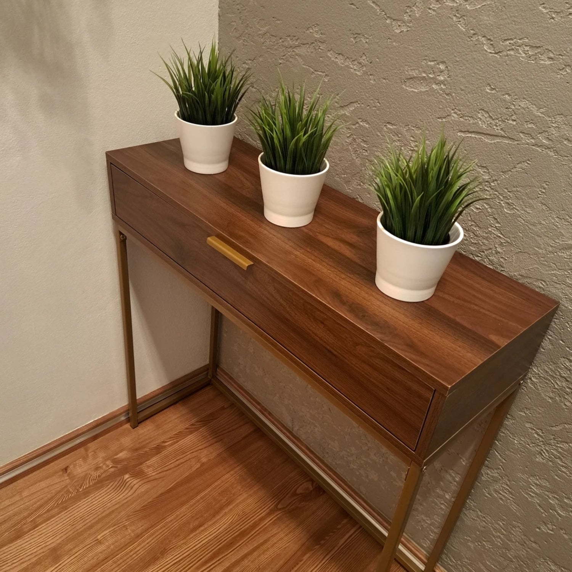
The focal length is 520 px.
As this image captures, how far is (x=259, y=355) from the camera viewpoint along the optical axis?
1504 millimetres

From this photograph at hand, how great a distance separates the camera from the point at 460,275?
2.84ft

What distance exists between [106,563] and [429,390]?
971 mm

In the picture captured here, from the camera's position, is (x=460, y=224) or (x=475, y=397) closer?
(x=475, y=397)

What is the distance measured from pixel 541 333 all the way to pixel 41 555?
1.20 metres

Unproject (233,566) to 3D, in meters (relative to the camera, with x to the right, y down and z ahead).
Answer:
(-0.13, 0.67, 1.23)

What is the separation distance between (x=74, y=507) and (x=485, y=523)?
99cm

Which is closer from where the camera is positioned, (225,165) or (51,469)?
(225,165)

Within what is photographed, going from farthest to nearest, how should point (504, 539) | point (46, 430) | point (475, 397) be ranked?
point (46, 430) → point (504, 539) → point (475, 397)

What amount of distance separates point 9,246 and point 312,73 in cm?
74

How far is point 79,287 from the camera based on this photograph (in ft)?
4.17

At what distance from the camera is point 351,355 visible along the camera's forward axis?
2.43 feet

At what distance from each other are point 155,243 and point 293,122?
0.39 metres

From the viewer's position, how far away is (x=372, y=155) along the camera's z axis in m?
1.01

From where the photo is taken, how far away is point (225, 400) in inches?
66.1

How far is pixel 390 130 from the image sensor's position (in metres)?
0.97

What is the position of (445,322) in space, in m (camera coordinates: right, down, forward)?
(0.23, 0.05, 0.74)

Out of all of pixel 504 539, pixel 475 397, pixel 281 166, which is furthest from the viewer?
pixel 504 539

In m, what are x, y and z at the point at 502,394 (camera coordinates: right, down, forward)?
(0.36, 0.18, 0.85)

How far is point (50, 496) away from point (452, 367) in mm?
1156

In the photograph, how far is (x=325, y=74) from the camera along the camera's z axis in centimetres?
104

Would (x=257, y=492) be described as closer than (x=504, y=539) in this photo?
No

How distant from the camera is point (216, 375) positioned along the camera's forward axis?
1.73 m
